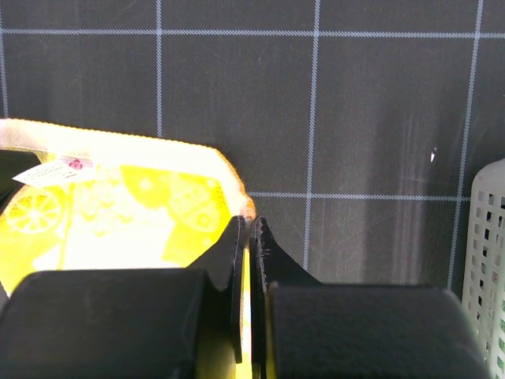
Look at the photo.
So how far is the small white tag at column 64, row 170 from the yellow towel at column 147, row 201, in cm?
Around 6 cm

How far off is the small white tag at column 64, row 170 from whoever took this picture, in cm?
Around 21 cm

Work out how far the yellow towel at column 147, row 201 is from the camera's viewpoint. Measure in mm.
Around 215 mm

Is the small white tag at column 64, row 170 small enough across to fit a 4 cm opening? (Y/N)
Y

